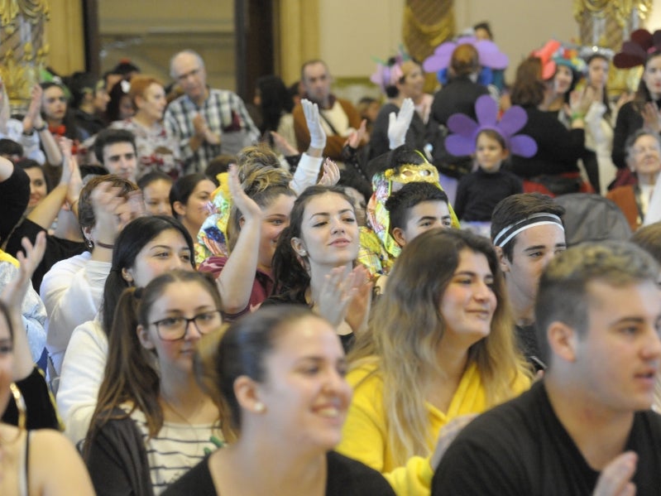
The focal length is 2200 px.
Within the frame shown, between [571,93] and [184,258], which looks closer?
[184,258]

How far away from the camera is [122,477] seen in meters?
4.86

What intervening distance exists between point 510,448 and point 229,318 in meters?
2.96

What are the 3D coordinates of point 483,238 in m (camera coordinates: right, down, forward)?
(0.36, -0.02, 5.18)

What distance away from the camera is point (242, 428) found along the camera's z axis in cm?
405

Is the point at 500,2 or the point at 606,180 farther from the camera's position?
the point at 500,2

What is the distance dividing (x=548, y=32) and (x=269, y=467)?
58.2ft

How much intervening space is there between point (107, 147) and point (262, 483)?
6.53 metres

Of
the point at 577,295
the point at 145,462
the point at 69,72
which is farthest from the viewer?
the point at 69,72

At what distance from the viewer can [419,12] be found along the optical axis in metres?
21.1

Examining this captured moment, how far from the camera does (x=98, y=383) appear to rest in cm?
578

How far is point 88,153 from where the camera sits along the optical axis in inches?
487

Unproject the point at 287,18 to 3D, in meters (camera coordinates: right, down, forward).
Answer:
(-0.40, -2.13, 20.44)

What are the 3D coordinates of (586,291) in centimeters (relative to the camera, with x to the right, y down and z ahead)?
(46, 8, 393)

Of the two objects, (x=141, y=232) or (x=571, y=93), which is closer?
(x=141, y=232)

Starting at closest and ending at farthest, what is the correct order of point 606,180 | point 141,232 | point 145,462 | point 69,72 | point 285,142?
point 145,462
point 141,232
point 285,142
point 606,180
point 69,72

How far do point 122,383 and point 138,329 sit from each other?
16 cm

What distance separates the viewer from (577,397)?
3.95m

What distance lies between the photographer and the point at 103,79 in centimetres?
1684

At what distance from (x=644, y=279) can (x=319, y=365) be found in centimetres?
60

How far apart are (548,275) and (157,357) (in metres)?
1.39

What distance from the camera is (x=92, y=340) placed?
5.92m

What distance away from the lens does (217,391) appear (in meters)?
4.25
